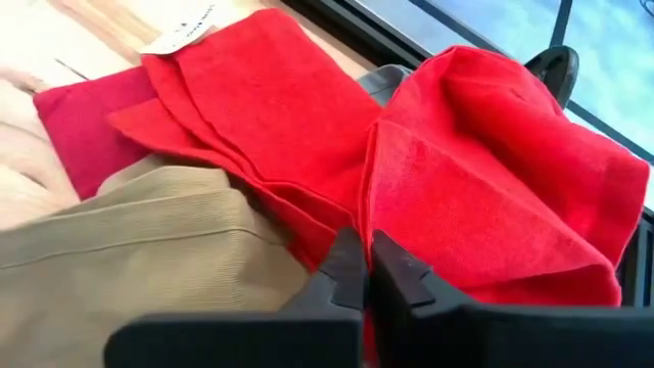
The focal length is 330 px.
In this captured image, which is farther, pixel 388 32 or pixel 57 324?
pixel 388 32

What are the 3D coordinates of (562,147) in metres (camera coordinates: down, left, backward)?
(-0.018, -0.104, -0.146)

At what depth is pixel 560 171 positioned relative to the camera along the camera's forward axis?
0.487 ft

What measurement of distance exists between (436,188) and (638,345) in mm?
98

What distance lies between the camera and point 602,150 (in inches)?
5.77

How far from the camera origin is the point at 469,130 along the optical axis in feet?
0.54

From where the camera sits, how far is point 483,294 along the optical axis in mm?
131

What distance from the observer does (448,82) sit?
165 mm

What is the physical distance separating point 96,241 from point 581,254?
187mm

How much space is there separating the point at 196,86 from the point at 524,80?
170mm

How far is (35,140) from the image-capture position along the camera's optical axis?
0.545 ft

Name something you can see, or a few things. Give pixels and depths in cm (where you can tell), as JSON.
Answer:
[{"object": "red towel", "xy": [360, 210]}, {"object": "tan-brown towel", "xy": [153, 245], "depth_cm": 11.9}]

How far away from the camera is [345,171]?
0.524 ft

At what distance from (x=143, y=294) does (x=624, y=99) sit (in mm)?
2493

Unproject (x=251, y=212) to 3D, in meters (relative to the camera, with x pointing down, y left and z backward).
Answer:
(0.009, 0.029, -0.121)

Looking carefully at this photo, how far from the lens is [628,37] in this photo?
2.06m

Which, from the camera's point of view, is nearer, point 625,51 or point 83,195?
point 83,195

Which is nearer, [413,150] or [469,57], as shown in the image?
[413,150]
